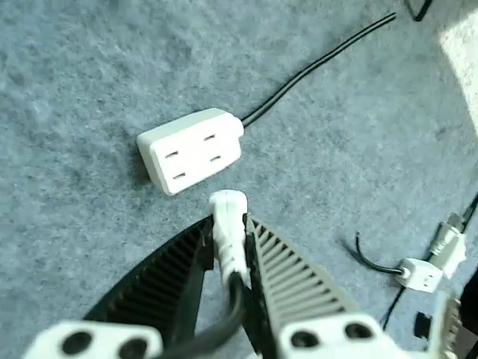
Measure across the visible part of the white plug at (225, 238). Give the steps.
Real size ≈ 1.2 cm
Opposite edges: (214, 239), (245, 237)
Size in pixels = sqrt((245 - 214)^2 + (239 - 237)^2) = 31 px
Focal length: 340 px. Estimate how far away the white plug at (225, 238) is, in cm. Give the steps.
Depth = focal length * real size / size in pixels = 340 * 1.2 / 31 = 13.2 cm
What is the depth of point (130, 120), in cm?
18.1
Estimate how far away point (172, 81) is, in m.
0.19
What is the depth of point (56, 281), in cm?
18.2
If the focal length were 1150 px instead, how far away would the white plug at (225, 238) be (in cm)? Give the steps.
Depth = focal length * real size / size in pixels = 1150 * 1.2 / 31 = 44.5 cm
